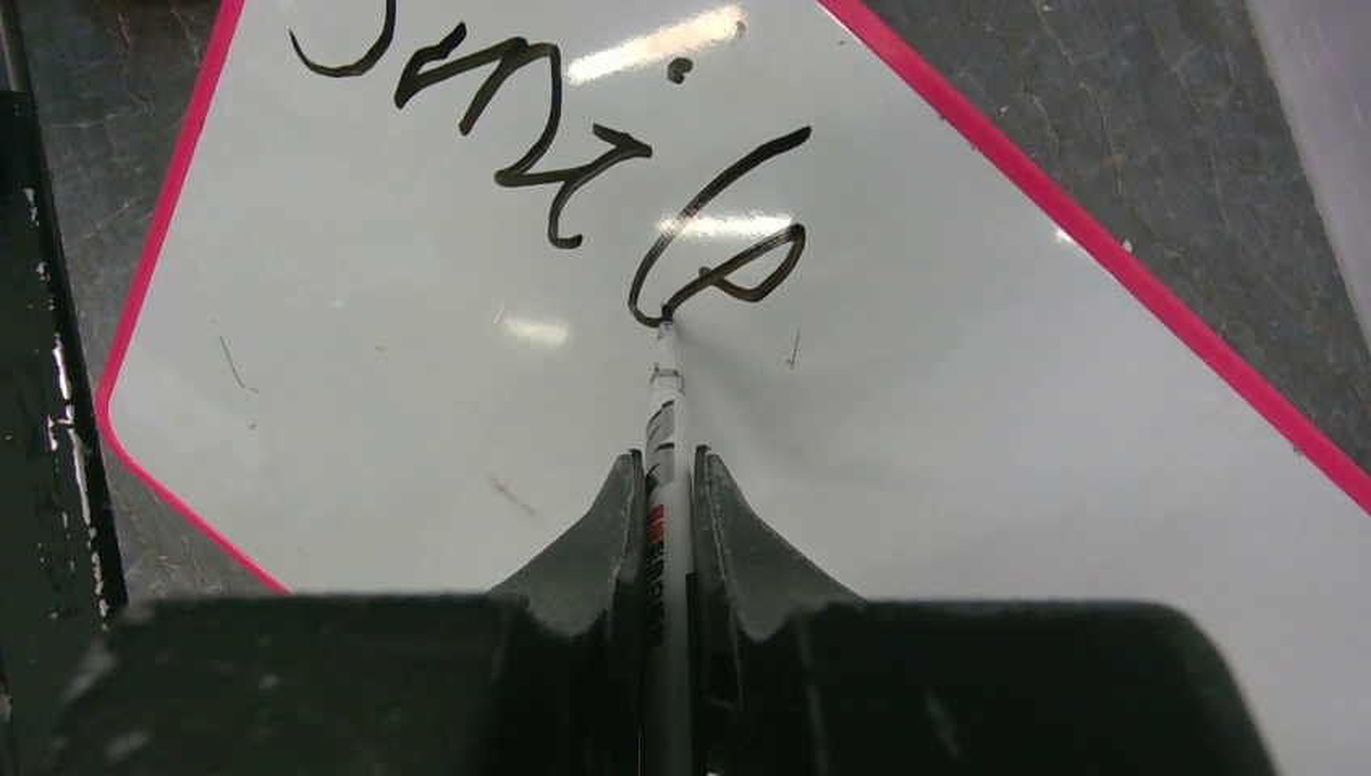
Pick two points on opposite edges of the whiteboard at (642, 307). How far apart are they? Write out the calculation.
Physical size ≈ 33.5 cm
Edges: (154, 219), (1315, 430)
Size in the image = sqrt((1315 - 154)^2 + (430 - 219)^2) = 1180 px
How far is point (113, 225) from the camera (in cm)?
32.0
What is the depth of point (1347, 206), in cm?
44.9
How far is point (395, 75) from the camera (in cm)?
19.0
